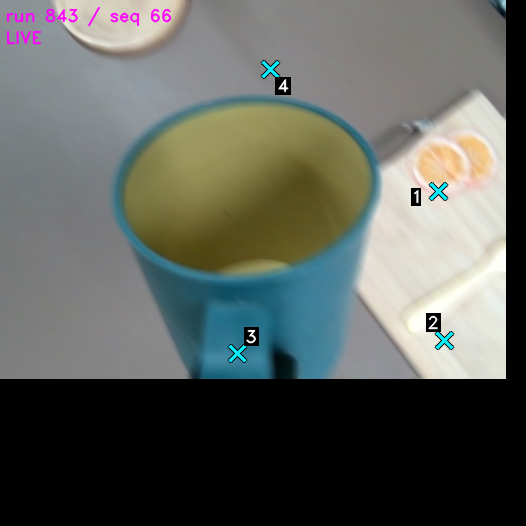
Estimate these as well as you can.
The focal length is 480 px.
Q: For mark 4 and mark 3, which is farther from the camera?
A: Mark 4
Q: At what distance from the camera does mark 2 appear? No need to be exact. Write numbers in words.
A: Seventeen inches
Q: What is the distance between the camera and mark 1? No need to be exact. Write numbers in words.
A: Nineteen inches
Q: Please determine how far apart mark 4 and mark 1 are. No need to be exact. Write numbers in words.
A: Nine inches
